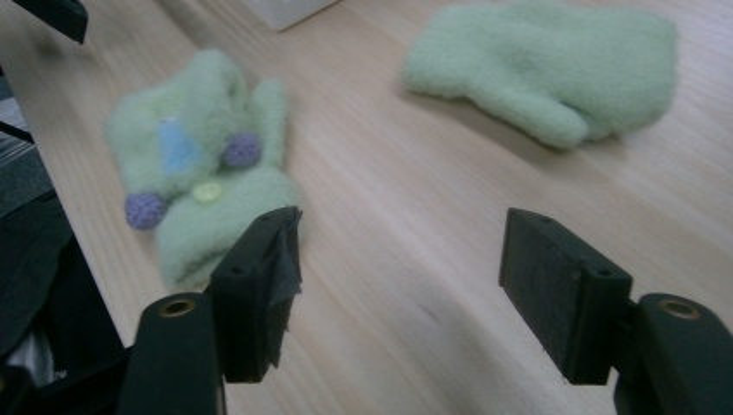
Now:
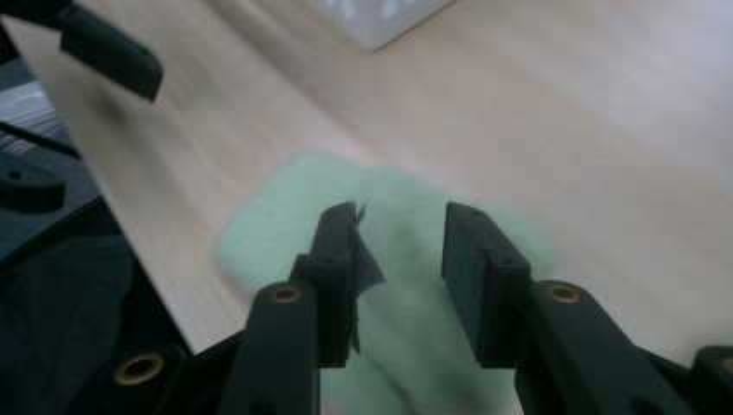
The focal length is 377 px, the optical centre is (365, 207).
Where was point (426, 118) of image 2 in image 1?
[312, 82]
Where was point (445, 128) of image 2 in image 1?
[325, 90]
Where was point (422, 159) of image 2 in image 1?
[302, 114]
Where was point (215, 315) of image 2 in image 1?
[109, 232]
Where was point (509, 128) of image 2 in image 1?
[378, 89]
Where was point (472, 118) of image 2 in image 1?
[350, 82]
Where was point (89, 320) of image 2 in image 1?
[29, 269]
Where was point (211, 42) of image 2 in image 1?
[149, 26]
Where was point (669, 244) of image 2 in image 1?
[487, 175]
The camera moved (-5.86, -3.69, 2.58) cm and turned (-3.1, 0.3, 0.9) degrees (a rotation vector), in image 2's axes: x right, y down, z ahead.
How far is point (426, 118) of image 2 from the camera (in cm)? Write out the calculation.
In image 1: (312, 82)
Lens distortion: small
Corrected for the turn = (312, 82) rotated by (3.1, -0.3, -0.9) degrees = (307, 60)
Shift in x = 307 − 426 = -119 px
Pixels from centre = 307 − 365 = -58 px
Depth = (focal length × move right − pixels from centre × move ahead) / shift = (377 × (-5.86) − (-58) × 2.58) / (-119) = (-2209.22 − (-149.64)) / (-119) = -2059.58 / (-119) = 17.3 cm
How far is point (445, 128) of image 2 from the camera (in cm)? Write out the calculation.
In image 1: (325, 90)
Lens distortion: small
Corrected for the turn = (325, 90) rotated by (3.1, -0.3, -0.9) degrees = (320, 68)
Shift in x = 320 − 445 = -125 px
Pixels from centre = 320 − 365 = -45 px
Depth = (focal length × move right − pixels from centre × move ahead) / shift = (377 × (-5.86) − (-45) × 2.58) / (-125) = (-2209.22 − (-116.1)) / (-125) = -2093.12 / (-125) = 16.7 cm
